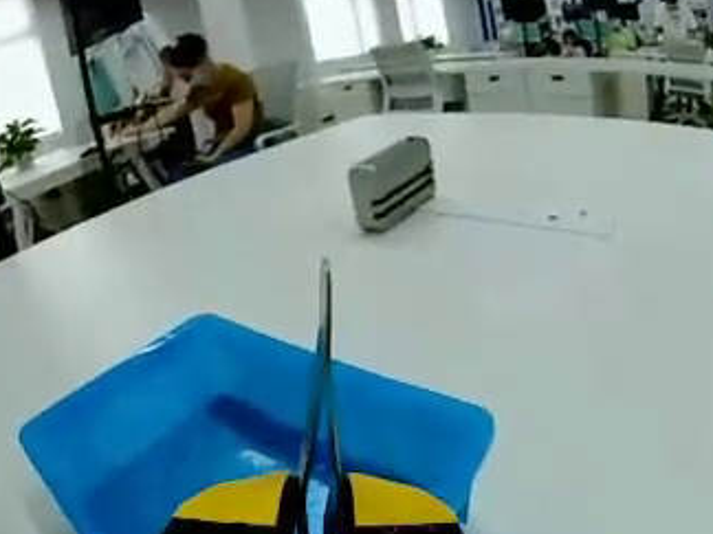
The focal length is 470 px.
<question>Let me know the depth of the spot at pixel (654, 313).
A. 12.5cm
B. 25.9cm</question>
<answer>B. 25.9cm</answer>
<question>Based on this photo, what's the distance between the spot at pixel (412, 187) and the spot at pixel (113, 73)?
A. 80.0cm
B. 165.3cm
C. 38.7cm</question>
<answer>B. 165.3cm</answer>
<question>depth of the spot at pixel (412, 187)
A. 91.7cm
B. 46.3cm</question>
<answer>B. 46.3cm</answer>
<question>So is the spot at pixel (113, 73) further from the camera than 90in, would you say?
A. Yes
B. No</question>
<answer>B. No</answer>
